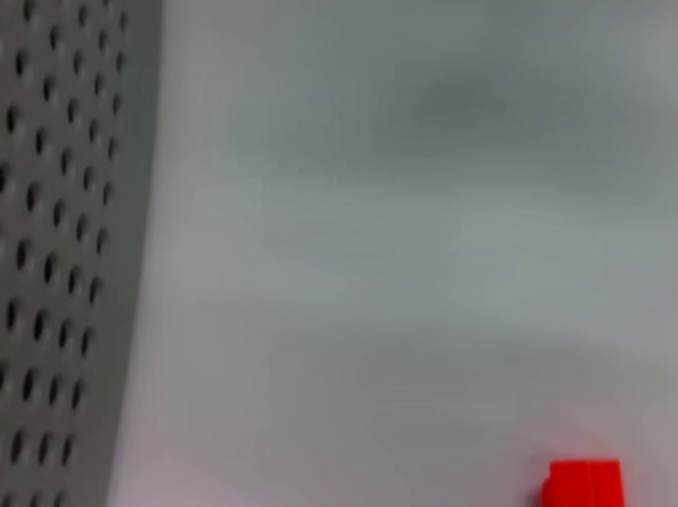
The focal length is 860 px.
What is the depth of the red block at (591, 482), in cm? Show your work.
True span ≈ 1.7 cm
Endpoints: (543, 482), (623, 482)
Span in pixels = 623 - 543 = 80 px
Distance = focal length * true span / span in pixels = 860 * 1.7 / 80 = 18.3 cm
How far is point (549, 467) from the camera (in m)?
0.197
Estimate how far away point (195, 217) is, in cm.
22.1
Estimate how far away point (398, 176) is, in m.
0.221
